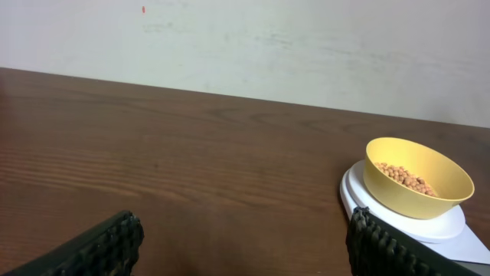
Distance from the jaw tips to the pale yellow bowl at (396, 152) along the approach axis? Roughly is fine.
Still 0.24 meters.
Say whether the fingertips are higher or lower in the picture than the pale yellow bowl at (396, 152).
In the picture, the fingertips appear lower than the pale yellow bowl at (396, 152).
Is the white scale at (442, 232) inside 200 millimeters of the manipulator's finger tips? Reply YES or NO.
NO.
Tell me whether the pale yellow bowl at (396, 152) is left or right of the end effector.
Should be right.
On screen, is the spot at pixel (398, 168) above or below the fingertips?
In the frame, the spot at pixel (398, 168) is above the fingertips.
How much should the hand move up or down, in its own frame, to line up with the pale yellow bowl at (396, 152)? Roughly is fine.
It's 0.10 meters down in the gripper's frame.
